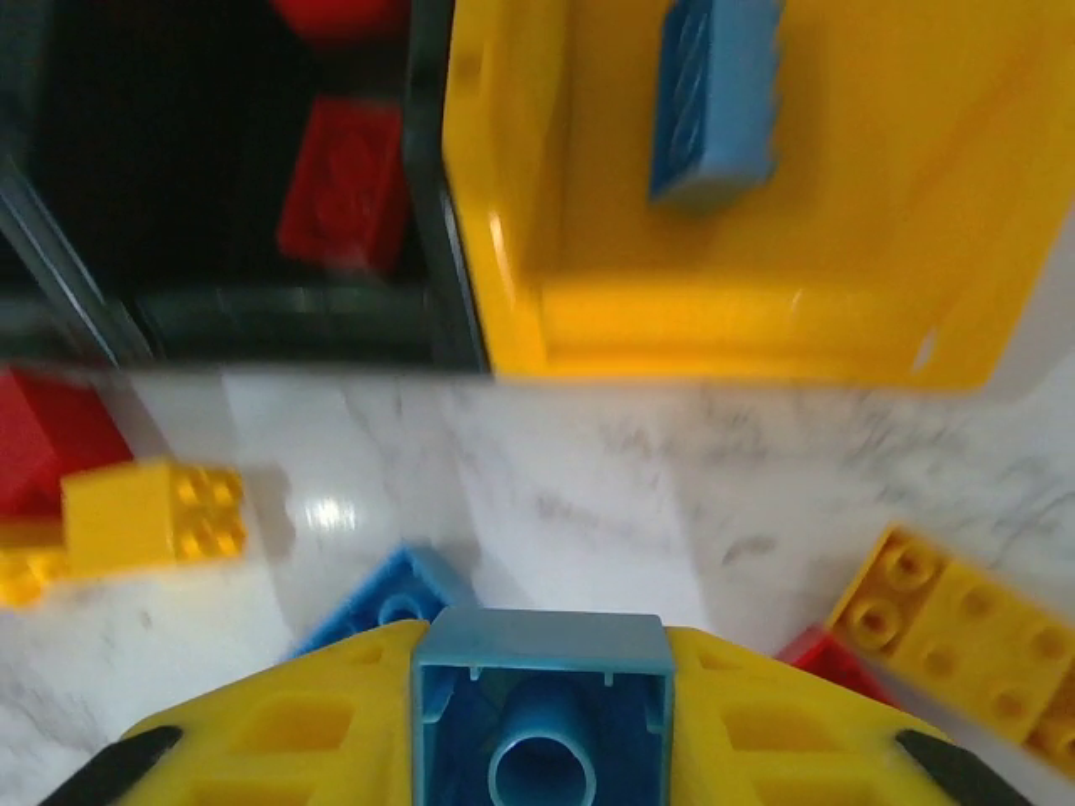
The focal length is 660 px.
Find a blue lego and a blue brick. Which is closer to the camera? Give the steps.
Blue lego: pixel (543, 709), depth ~ 7.5 cm
Blue brick: pixel (415, 583), depth ~ 18.7 cm
Compare the depths: 7.5 < 18.7
Closer to the camera: blue lego
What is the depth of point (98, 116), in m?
0.18
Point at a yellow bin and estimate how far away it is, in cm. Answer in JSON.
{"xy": [622, 303], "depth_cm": 15.9}
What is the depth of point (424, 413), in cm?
21.5
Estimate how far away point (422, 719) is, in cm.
7.4
